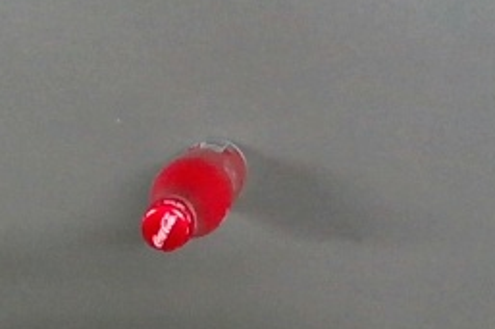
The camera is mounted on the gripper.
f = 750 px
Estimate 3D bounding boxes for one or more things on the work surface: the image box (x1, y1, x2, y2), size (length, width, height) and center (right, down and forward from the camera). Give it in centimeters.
1. red bottle: [141, 140, 247, 252]; [4.5, 4.2, 18.2]; [-2.7, 1.2, 49.3] cm

